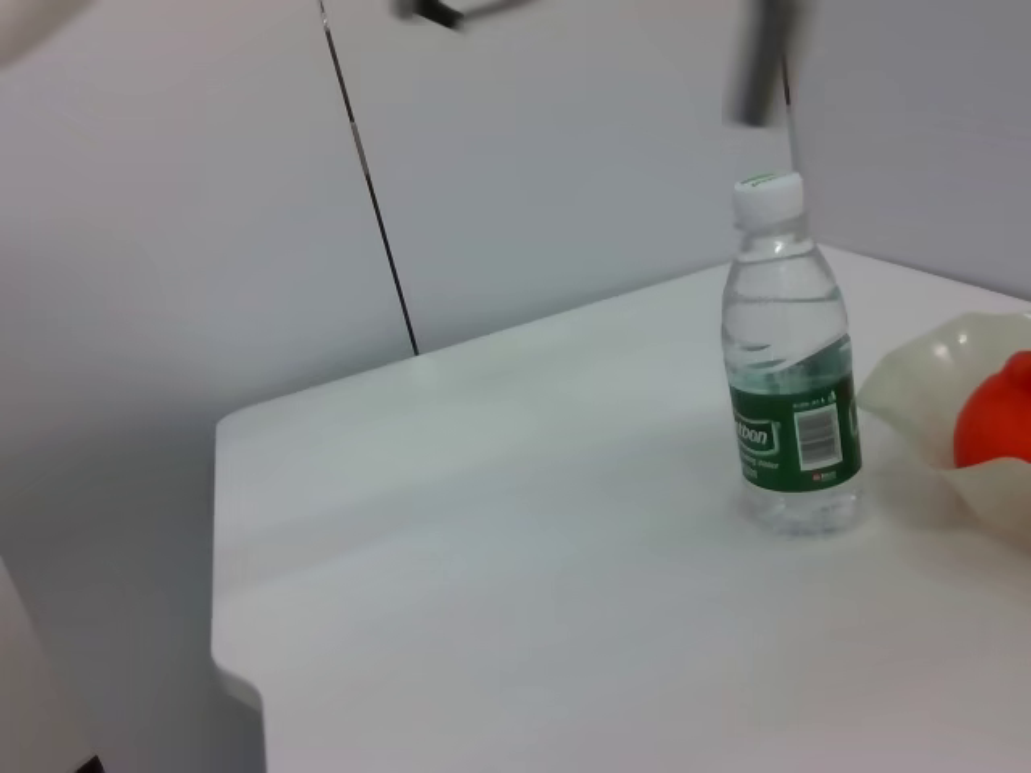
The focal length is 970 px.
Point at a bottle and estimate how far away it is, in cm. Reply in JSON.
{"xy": [785, 321], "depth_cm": 45.4}
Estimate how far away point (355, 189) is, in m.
0.864
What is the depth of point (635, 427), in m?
0.658
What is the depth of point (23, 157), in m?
0.780
